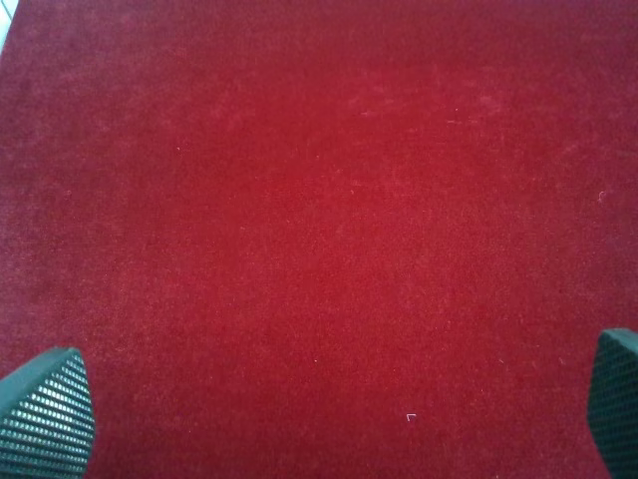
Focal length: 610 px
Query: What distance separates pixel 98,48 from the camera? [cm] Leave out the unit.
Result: 54.5
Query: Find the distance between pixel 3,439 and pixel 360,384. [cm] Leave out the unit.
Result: 29.4
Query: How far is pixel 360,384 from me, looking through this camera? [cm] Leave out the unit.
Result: 37.0
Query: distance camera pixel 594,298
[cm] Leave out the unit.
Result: 39.8
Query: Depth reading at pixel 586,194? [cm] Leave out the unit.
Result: 44.4
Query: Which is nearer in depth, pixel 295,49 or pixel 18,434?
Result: pixel 18,434
